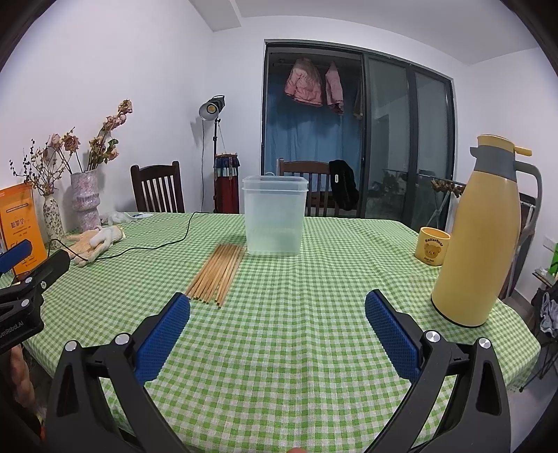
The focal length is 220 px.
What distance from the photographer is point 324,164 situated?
1271mm

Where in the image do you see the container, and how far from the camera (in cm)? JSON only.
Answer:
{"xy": [274, 215], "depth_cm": 48.5}

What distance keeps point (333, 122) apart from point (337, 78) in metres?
0.875

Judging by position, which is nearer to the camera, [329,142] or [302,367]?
[302,367]

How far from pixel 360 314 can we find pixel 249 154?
1954 mm

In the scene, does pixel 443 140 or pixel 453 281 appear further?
pixel 443 140

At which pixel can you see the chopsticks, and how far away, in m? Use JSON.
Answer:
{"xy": [217, 271], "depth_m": 0.424}

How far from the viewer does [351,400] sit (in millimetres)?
166

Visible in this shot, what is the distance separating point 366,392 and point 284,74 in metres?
3.640

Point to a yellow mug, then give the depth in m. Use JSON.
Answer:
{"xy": [431, 246], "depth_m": 0.444}

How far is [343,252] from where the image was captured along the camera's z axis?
21.04 inches

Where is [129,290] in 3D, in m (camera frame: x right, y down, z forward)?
(-0.285, 0.114, 0.333)

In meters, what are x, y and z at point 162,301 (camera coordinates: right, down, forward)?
(-0.197, 0.121, 0.318)

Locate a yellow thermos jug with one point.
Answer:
[483, 237]

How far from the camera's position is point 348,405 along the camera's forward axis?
160 mm

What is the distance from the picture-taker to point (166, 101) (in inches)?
47.71

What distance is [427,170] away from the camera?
2.014 metres

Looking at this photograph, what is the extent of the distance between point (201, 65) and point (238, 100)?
574 mm

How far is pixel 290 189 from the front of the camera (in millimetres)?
459

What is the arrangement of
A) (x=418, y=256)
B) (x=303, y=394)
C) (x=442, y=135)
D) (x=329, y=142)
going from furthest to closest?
(x=329, y=142)
(x=442, y=135)
(x=418, y=256)
(x=303, y=394)

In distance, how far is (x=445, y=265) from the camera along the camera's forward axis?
293 millimetres
